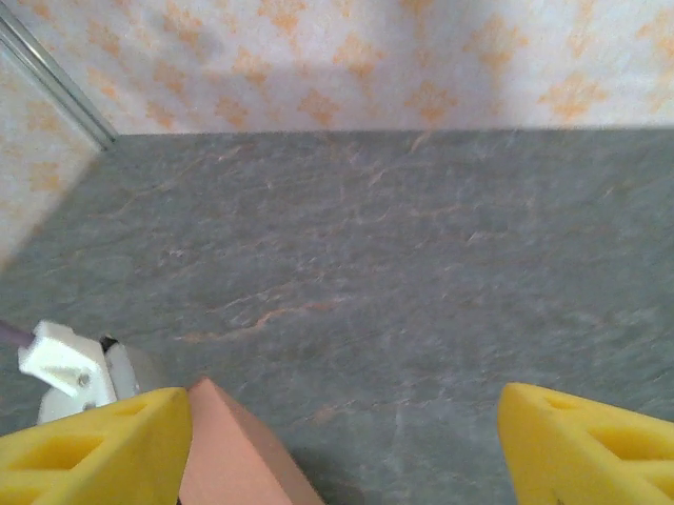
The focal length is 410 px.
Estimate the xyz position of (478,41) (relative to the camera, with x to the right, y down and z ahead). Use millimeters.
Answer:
(132, -199, 391)

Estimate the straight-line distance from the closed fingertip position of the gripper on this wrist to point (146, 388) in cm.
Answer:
13.7

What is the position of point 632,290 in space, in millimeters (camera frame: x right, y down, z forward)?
(226, 32, 316)

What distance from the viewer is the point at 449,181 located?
17.18 inches

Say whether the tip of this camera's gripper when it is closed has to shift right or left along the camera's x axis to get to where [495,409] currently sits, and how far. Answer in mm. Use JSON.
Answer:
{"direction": "right", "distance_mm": 111}

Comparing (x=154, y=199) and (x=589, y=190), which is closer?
(x=589, y=190)

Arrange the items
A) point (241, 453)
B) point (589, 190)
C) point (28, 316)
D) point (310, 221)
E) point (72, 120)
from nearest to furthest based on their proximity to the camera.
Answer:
1. point (241, 453)
2. point (589, 190)
3. point (310, 221)
4. point (28, 316)
5. point (72, 120)

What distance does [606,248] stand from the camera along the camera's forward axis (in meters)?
0.342

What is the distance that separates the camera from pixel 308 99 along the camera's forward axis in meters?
0.519

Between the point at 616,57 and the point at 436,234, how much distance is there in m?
0.222

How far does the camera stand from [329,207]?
46.5cm

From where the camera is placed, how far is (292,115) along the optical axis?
550 mm

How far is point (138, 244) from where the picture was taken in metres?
0.528

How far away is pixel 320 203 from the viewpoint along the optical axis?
1.551 feet

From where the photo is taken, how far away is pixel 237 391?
36.6 centimetres

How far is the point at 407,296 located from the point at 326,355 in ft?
0.290

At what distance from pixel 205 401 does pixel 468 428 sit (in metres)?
0.186

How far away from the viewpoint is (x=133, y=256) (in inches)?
20.44

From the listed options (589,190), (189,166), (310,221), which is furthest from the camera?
(189,166)

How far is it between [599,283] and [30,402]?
1.837 ft

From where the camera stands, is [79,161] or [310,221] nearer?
[310,221]

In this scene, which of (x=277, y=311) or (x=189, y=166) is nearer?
(x=277, y=311)

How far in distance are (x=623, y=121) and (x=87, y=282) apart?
63.5cm

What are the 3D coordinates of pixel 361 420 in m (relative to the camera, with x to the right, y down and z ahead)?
(0.016, 0.134, 0.320)

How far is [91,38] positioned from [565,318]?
665mm

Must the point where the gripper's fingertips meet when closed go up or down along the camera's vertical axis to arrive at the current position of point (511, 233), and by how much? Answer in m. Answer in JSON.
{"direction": "up", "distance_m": 0.050}

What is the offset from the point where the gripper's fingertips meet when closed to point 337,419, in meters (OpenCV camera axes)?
(-0.003, 0.100, 0.233)
